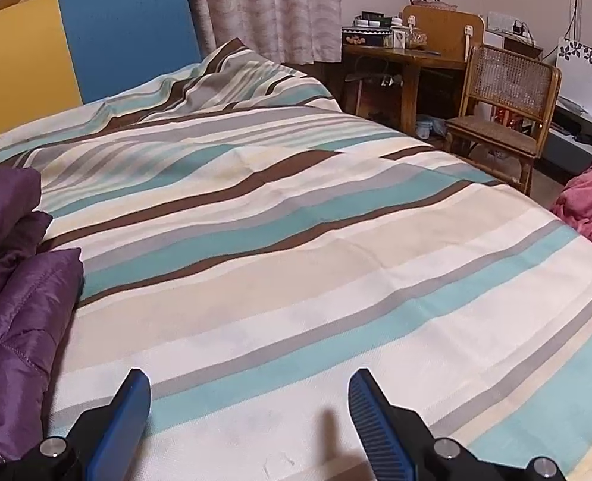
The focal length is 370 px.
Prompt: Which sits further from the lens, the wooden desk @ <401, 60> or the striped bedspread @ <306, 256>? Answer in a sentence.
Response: For the striped bedspread @ <306, 256> versus the wooden desk @ <401, 60>, the deeper object is the wooden desk.

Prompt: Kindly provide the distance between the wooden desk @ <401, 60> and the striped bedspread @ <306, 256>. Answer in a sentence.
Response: The real-world distance between the wooden desk @ <401, 60> and the striped bedspread @ <306, 256> is approximately 129 cm.

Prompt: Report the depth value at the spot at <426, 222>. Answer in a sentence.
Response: The camera's distance to the spot at <426, 222> comes out to 26 cm.

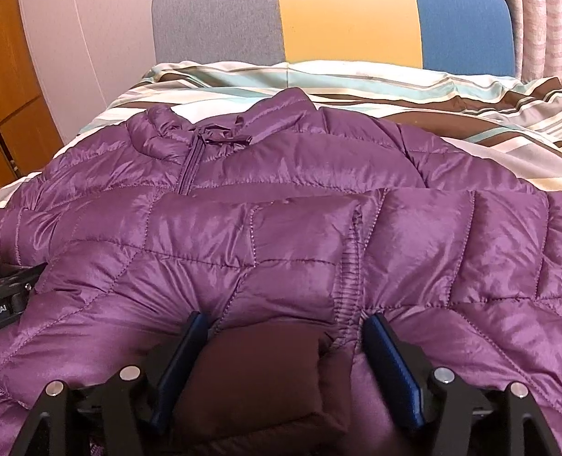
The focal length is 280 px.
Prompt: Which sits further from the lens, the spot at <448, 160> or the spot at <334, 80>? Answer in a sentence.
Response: For the spot at <334, 80> versus the spot at <448, 160>, the deeper object is the spot at <334, 80>.

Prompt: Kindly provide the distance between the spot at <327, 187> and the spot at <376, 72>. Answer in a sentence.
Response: The real-world distance between the spot at <327, 187> and the spot at <376, 72> is approximately 64 cm.

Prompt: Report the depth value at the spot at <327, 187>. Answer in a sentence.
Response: The camera's distance to the spot at <327, 187> comes out to 16 cm.

